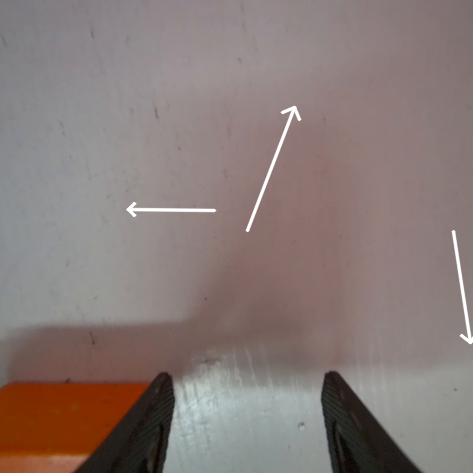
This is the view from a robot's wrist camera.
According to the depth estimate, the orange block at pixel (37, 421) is 3.4 inches from the camera.
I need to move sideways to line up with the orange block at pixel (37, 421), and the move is 2.8 inches to the left.
